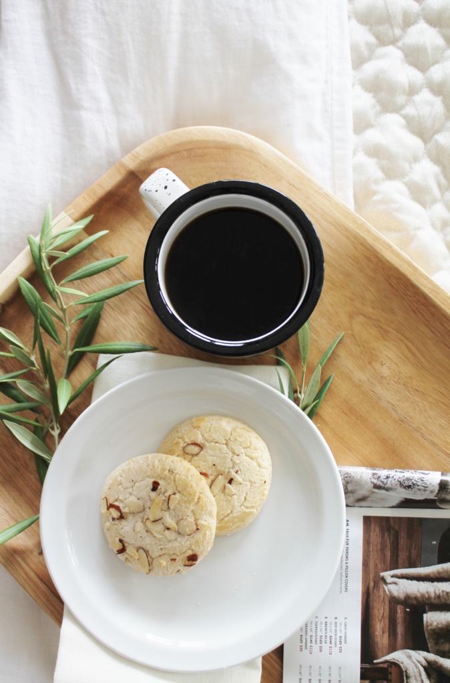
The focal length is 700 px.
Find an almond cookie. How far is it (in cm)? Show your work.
Pixel: (159, 514)
Endpoints: (131, 459), (186, 569)
Size in pixels = sqrt((186 - 131)^2 + (569 - 459)^2) = 123 px
Actual size: about 7.0 cm
Depth = focal length * actual size / size in pixels = 700 * 7.0 / 123 = 39.8 cm
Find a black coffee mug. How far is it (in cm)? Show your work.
Pixel: (230, 264)
Endpoints: (142, 183), (300, 327)
Size in pixels = sqrt((300 - 142)^2 + (327 - 183)^2) = 214 px
Actual size: about 11.9 cm
Depth = focal length * actual size / size in pixels = 700 * 11.9 / 214 = 38.9 cm
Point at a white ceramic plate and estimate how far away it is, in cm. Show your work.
Pixel: (235, 564)
Endpoints: (53, 459), (326, 591)
Size in pixels = sqrt((326 - 53)^2 + (591 - 459)^2) = 303 px
Actual size: about 17.9 cm
Depth = focal length * actual size / size in pixels = 700 * 17.9 / 303 = 41.4 cm
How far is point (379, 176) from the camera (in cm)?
49.2
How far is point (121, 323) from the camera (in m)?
0.434
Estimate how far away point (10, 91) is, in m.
0.462
